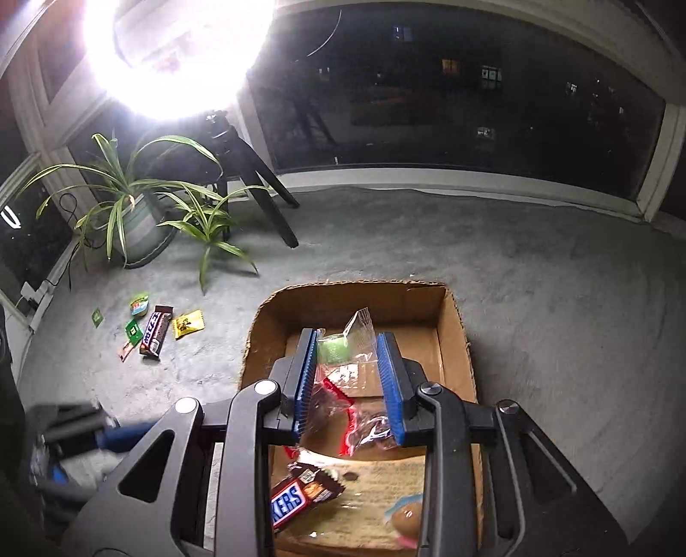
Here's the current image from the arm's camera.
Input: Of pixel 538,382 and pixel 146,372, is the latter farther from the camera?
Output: Yes.
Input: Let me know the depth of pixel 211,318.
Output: The photo places pixel 211,318 at a depth of 303 mm.
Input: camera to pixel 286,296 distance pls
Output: Relative to the camera, pixel 286,296 sits at a depth of 240 mm.
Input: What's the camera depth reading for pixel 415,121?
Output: The photo places pixel 415,121 at a depth of 358 mm.
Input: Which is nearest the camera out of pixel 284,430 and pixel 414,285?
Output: Between pixel 414,285 and pixel 284,430, the nearer to the camera turns out to be pixel 284,430.
